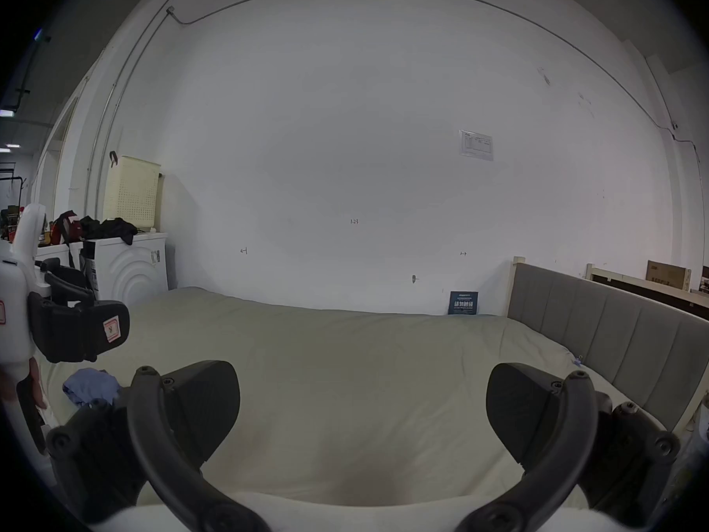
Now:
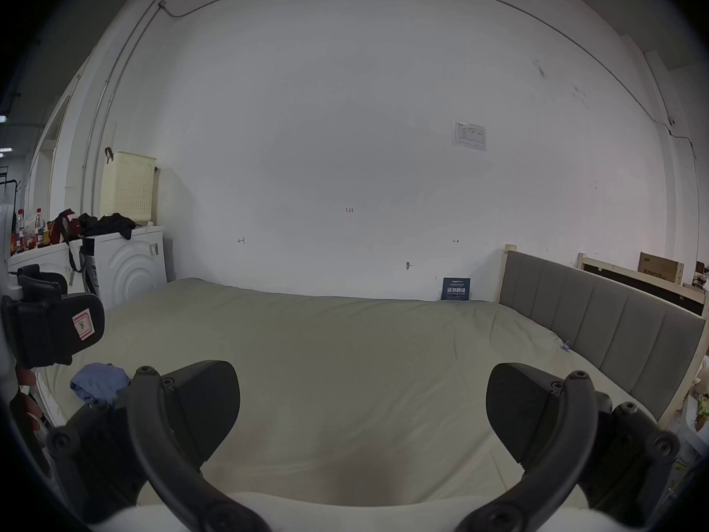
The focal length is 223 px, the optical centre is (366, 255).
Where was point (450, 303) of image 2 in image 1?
[458, 317]
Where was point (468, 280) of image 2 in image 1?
[475, 294]
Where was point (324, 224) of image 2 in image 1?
[328, 235]
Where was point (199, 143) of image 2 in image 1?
[204, 151]
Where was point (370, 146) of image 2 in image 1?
[376, 156]
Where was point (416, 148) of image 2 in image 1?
[422, 159]
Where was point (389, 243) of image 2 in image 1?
[395, 256]
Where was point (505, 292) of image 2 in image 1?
[514, 306]
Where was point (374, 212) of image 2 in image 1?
[379, 224]
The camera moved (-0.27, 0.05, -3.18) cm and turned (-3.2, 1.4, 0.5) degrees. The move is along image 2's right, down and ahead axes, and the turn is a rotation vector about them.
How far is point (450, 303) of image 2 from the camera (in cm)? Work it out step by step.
Match in image 1: (458, 317)
Lens distortion: too large to triangulate
Estimated depth ~ 113.4 cm
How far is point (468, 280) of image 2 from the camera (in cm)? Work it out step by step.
Match in image 1: (475, 294)
Lens distortion: too large to triangulate
Estimated depth ~ 123.8 cm
